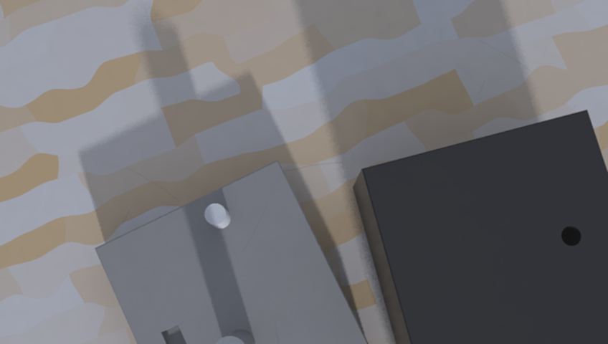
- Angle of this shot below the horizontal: 81 degrees
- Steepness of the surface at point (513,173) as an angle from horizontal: 0 degrees
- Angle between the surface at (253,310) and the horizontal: 0 degrees
